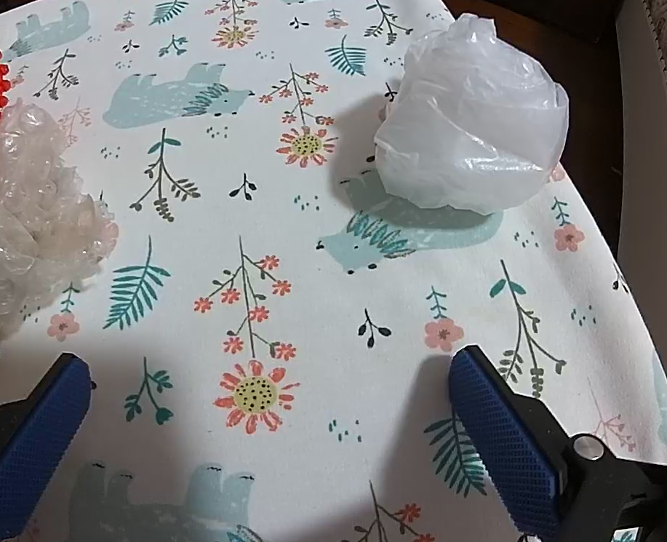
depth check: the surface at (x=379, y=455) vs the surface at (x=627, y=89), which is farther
the surface at (x=627, y=89)

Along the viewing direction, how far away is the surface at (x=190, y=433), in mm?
~112 mm

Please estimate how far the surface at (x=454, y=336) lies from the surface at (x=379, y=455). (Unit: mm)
~41 mm

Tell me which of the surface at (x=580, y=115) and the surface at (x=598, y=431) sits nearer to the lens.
the surface at (x=598, y=431)

